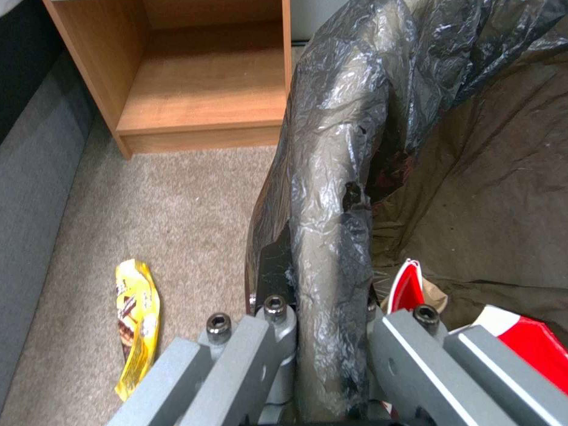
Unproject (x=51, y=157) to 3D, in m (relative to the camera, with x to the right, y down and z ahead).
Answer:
(-0.412, -0.074, 0.515)

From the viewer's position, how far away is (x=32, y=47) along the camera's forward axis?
0.478 meters

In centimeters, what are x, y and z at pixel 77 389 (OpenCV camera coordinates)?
(-30.9, 19.8, 43.3)

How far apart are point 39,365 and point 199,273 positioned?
25.9 cm

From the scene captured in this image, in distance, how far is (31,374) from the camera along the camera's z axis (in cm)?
44.3

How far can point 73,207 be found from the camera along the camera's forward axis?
0.572m

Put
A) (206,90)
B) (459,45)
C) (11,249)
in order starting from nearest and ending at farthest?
(459,45) < (11,249) < (206,90)

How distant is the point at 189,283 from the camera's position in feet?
1.665

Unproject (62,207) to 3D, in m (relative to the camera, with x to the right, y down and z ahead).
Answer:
(-0.417, -0.008, 0.546)

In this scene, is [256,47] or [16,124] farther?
[256,47]

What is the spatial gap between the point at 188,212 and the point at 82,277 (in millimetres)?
197

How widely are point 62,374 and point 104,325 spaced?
2.88 inches

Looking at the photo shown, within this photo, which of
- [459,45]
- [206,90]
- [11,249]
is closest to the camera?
[459,45]

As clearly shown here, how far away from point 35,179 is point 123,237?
0.150 metres

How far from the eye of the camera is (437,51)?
0.125 meters

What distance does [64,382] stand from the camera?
17.22 inches

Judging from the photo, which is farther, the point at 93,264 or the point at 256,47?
the point at 256,47

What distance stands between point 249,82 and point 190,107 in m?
0.140

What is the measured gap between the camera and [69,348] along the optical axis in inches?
18.05

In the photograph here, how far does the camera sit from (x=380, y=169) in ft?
0.486

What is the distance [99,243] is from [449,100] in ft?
1.911

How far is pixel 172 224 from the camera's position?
55.7 cm
